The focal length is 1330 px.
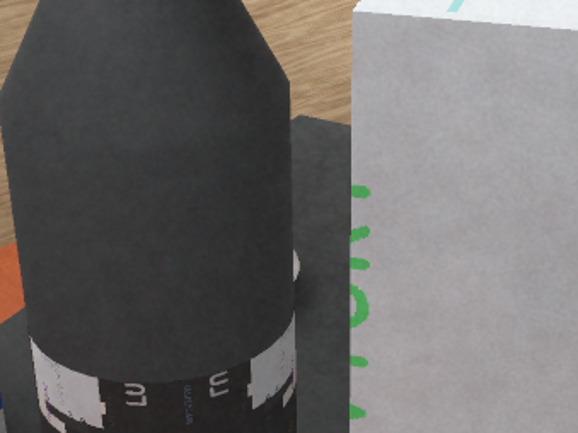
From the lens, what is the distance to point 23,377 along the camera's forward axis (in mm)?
683

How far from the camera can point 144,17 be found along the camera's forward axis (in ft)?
1.210

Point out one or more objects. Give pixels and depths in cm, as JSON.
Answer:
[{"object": "bottle", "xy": [159, 297], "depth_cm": 39.0}]

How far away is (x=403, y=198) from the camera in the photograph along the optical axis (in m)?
0.217

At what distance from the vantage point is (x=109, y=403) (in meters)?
0.410

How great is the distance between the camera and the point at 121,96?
368mm
